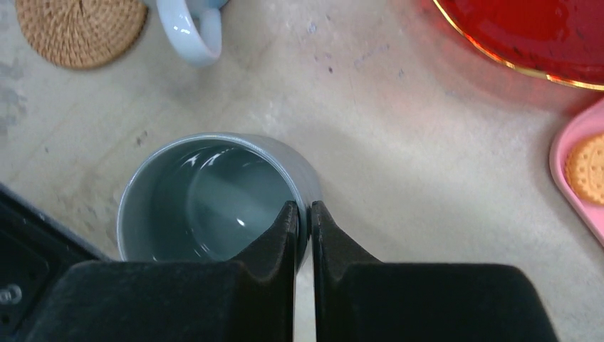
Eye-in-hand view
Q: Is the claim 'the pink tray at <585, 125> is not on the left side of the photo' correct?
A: yes
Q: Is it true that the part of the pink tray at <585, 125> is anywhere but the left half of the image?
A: yes
